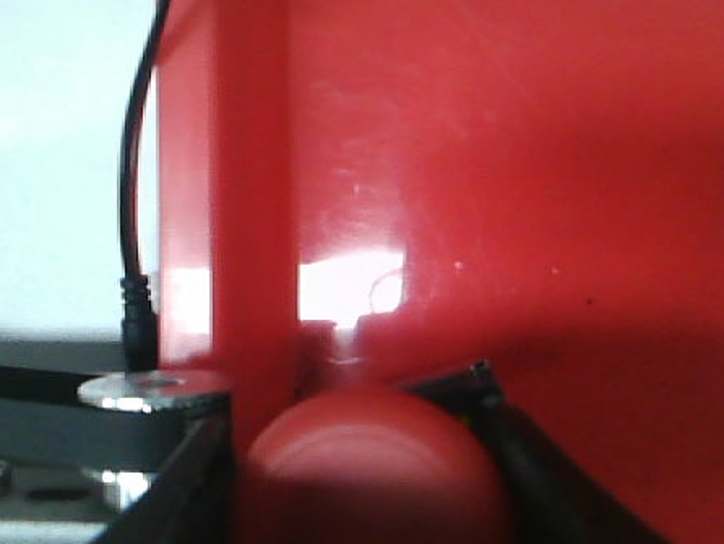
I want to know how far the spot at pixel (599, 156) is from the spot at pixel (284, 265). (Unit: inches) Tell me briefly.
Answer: 3.1 inches
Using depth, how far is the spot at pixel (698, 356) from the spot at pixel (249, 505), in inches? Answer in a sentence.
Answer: They're about 5.2 inches apart.
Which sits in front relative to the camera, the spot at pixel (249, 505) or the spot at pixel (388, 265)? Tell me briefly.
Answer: The spot at pixel (249, 505).
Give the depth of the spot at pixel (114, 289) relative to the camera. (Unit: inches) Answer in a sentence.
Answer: It's about 8.1 inches away.
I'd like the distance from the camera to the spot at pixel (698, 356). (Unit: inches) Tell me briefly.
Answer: Close to 7.4 inches.
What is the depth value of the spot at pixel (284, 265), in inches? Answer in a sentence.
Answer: It's roughly 7.7 inches from the lens.
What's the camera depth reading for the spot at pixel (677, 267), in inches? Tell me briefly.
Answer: About 7.4 inches.
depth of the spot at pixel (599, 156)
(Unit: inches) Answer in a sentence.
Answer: The spot at pixel (599, 156) sits about 7.5 inches away.
